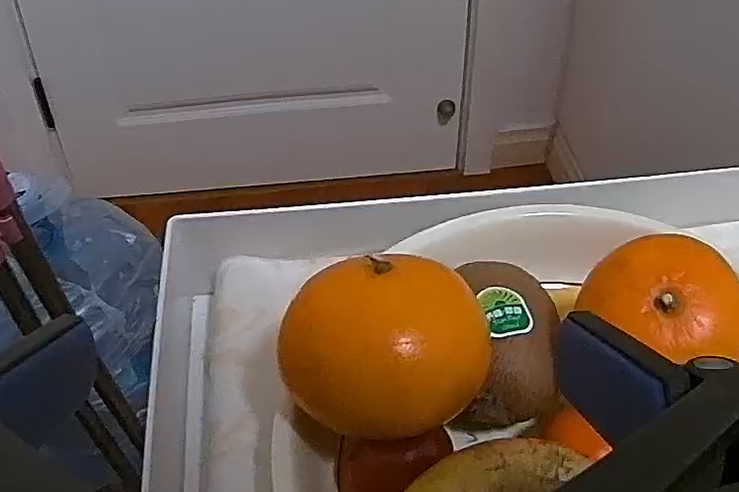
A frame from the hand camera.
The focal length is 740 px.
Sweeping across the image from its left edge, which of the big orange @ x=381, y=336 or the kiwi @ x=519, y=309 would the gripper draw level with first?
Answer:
The big orange
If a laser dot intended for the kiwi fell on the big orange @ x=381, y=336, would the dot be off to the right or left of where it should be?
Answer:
Left
